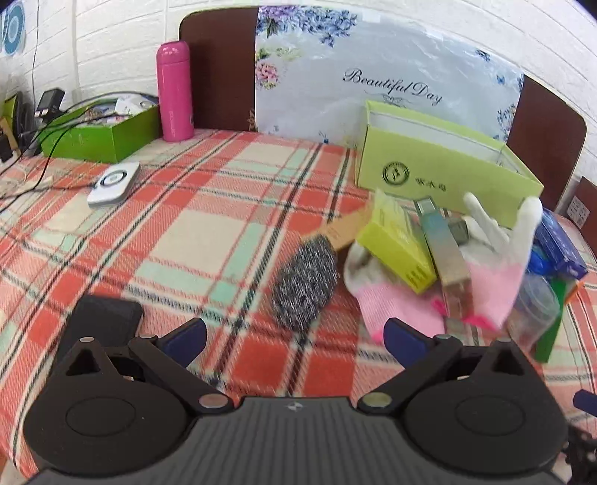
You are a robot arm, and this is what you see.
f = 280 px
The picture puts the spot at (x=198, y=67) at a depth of forty-three centimetres.
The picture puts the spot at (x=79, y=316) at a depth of eighteen centimetres.
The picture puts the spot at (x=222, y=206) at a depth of thirty-one centimetres.
